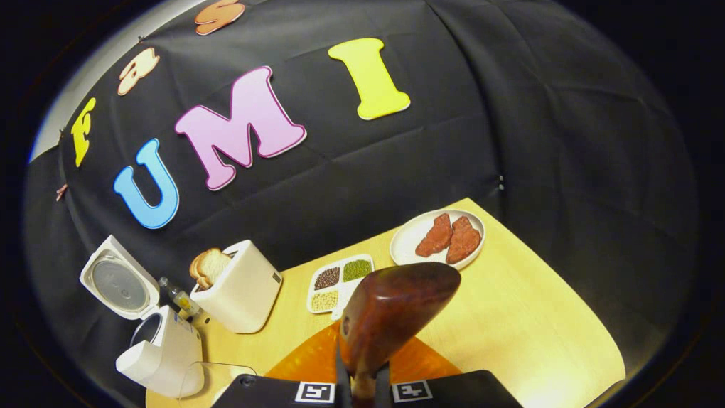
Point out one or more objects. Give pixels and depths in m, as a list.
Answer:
- spoon (395,308): 0.057 m
- tray (337,283): 0.470 m
- small bottle (178,299): 0.497 m

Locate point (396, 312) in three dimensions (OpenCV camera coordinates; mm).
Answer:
(10, 35, 58)

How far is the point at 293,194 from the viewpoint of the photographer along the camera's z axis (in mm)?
660

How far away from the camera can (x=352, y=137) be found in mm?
635

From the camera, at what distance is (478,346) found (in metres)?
0.22

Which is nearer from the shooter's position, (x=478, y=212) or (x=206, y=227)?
(x=478, y=212)

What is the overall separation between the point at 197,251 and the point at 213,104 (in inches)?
23.08

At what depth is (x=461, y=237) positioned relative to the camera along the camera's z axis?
0.43 meters

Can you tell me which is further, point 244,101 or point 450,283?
point 244,101

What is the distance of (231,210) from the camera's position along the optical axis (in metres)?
0.64

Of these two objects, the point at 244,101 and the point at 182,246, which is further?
the point at 182,246

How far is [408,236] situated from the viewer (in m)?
0.52

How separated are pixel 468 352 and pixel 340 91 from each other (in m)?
0.73

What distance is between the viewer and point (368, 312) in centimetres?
6.1

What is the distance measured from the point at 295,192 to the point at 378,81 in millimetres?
458

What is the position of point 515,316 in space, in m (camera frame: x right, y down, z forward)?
(0.222, 0.177, 0.232)

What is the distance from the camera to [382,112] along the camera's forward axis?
626 mm

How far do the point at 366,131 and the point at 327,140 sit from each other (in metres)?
0.12
